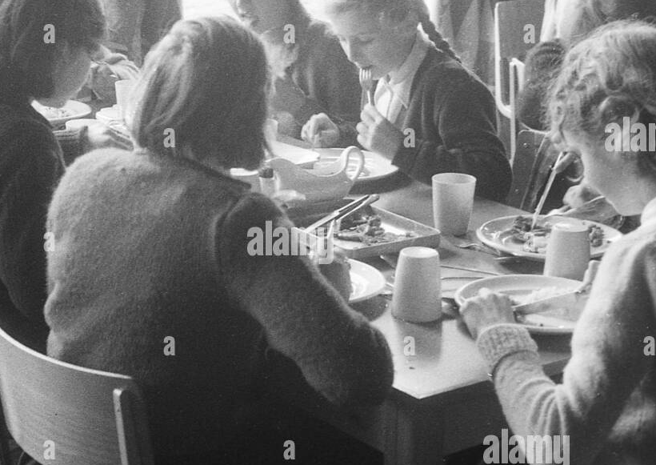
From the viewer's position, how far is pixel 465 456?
162cm

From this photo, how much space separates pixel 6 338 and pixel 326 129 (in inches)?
55.0

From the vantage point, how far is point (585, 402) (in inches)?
49.6

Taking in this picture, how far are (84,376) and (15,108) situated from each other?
0.59 m

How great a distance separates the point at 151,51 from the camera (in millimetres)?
1458

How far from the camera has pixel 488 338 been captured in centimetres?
141

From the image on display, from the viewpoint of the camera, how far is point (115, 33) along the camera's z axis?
11.7 feet

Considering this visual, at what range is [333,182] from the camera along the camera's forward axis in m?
2.08

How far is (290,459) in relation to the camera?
159 cm

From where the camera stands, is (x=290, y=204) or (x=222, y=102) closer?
(x=222, y=102)

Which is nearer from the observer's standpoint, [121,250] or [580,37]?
[121,250]

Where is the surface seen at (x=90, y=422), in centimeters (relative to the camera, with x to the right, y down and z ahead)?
(-29, 23, 133)

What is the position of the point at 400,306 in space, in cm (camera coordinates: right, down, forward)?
(10, 10, 158)

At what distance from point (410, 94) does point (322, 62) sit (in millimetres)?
488

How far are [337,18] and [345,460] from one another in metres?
1.14

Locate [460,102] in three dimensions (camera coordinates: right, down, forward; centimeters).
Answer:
(28, -27, 238)

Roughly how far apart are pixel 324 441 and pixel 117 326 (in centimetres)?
42

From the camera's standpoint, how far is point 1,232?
5.51ft

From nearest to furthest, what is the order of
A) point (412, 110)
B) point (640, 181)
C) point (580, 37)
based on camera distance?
1. point (640, 181)
2. point (580, 37)
3. point (412, 110)

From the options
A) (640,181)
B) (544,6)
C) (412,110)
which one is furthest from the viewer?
(544,6)

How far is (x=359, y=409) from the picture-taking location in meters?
1.41

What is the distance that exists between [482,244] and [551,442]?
0.65 m
